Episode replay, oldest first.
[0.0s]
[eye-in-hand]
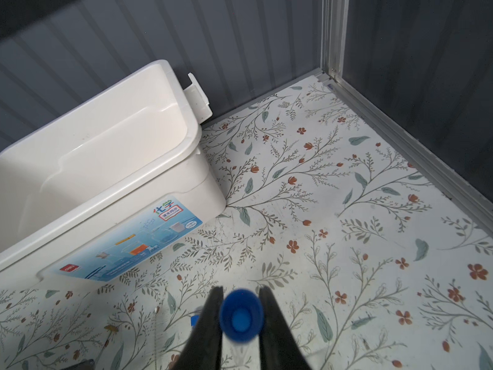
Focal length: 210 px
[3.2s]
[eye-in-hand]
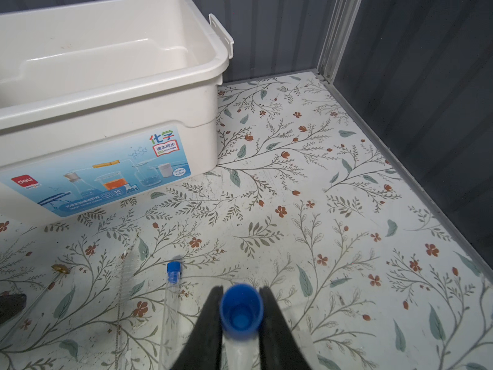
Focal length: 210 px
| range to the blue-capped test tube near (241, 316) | 7.9 centimeters |
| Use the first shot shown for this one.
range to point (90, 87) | 39.4 centimeters |
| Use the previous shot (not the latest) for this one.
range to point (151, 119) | 38.7 centimeters |
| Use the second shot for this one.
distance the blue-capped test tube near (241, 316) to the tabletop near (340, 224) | 25.4 centimeters |
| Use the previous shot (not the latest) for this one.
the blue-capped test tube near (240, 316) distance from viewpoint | 7.5 centimeters |
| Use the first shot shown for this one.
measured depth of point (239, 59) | 44.8 centimeters |
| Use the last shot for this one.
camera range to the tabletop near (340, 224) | 29.5 centimeters |
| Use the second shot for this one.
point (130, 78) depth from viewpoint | 35.3 centimeters |
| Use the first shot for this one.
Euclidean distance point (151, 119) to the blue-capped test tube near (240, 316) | 39.5 centimeters |
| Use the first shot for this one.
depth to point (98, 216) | 22.6 centimeters |
